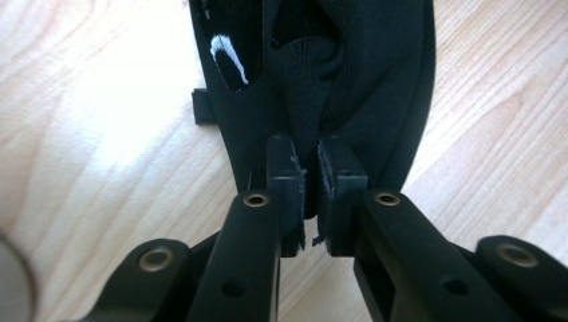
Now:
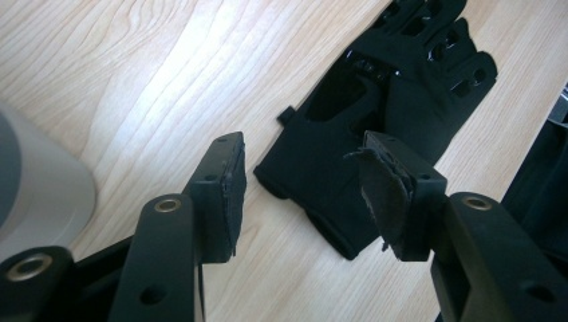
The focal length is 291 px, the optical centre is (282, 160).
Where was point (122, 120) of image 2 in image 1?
[80, 169]
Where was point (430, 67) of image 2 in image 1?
out of view
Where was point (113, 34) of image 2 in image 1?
[65, 17]
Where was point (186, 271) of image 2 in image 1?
on the gripper
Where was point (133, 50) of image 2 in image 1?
[98, 47]
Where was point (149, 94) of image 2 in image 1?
[123, 125]
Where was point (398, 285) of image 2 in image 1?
out of view
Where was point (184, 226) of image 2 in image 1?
on the gripper
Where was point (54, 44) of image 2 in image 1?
out of view
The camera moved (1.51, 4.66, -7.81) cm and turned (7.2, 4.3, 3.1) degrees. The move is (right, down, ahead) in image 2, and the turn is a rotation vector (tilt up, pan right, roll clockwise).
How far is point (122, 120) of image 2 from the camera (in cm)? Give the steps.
In image 1: (80, 169)
Lens distortion: small
With the camera's turn undone = (80, 169) rotated by (-7.2, -4.3, -3.1) degrees = (44, 220)
Disparity in y = 220 − 120 = 100 px
Pixels from centre = 220 − 160 = 60 px
Depth = (focal length × move down − pixels from centre × move ahead) / disparity = (291 × 4.66 − 60 × (-7.81)) / 100 = (1356.06 − (-468.6)) / 100 = 1824.66 / 100 = 18.2 cm
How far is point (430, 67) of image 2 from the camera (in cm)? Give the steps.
In image 1: out of view, so can't triangulate
Depth ≈ 20.3 cm
